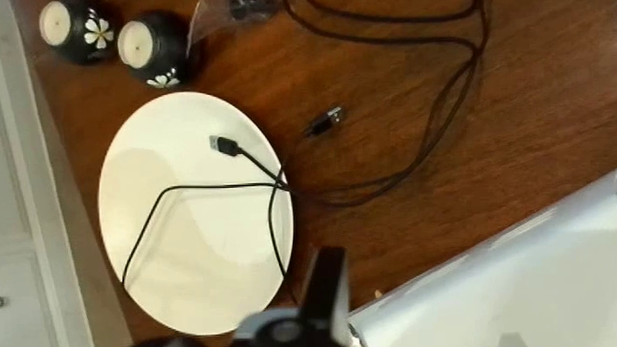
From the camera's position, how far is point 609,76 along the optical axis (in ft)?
1.42

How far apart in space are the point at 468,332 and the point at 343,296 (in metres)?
0.16

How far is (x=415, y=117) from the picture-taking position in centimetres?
51.2

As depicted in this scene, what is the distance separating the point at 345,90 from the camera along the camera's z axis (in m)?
0.55

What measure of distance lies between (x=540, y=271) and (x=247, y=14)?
38.3cm

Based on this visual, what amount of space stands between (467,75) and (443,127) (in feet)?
0.15

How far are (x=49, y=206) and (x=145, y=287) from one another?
1284 millimetres

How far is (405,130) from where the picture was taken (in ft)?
1.70

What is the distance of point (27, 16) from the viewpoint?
749 mm

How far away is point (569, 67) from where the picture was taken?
44.8 cm

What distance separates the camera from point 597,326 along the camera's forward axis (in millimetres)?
256

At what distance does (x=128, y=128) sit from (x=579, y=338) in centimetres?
48.2

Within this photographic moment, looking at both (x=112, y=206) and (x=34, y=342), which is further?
(x=34, y=342)

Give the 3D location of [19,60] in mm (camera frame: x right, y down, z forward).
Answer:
(-771, -303, 1868)

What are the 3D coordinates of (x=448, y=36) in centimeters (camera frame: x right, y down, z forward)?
(11.0, -10.8, 49.3)

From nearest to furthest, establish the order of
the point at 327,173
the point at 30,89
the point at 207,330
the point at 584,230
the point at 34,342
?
the point at 584,230, the point at 327,173, the point at 207,330, the point at 34,342, the point at 30,89

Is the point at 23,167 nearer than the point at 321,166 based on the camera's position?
No

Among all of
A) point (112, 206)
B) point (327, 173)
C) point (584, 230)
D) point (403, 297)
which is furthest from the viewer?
point (112, 206)

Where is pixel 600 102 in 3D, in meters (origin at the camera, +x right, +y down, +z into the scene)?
(0.210, -0.052, 0.438)

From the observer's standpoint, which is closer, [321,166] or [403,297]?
[403,297]

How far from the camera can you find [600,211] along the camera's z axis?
256 millimetres

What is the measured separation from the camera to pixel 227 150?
0.59m

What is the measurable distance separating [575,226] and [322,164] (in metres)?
0.32
